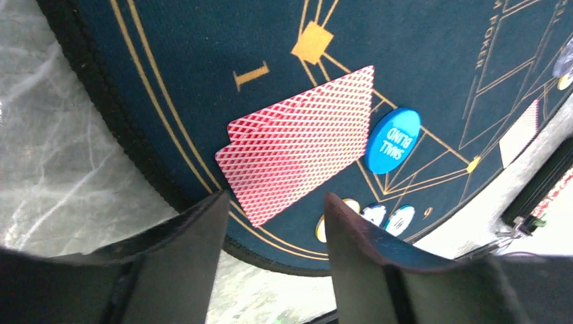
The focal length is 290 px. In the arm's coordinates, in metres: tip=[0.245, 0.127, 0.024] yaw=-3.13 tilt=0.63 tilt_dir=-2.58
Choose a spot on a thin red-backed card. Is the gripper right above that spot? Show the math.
Thin red-backed card: pixel (303, 138)
Going straight down, the gripper lands at: (262, 185)
Error right in the picture ≈ 0.026 m
Error up in the picture ≈ 0.022 m
Picture right, in the arm's axes = (cos(yaw), sin(yaw)) = (cos(-3.13), sin(-3.13)) = (-1.000, -0.012)
Picture up, in the arm's axes = (-sin(yaw), cos(yaw)) = (0.012, -1.000)
Move = error right × picture right + error up × picture up = 0.026 × (-1.000, -0.012) + 0.022 × (0.012, -1.000) = (-0.026, -0.022) m
Target = tip + move = (0.245, 0.127) + (-0.026, -0.022) = (0.219, 0.105) m
Distance to move = √((-0.026)² + (-0.022)²) = 0.034 m
Lined up (within 0.02 m)? 0.034 ≥ 0.02, so no
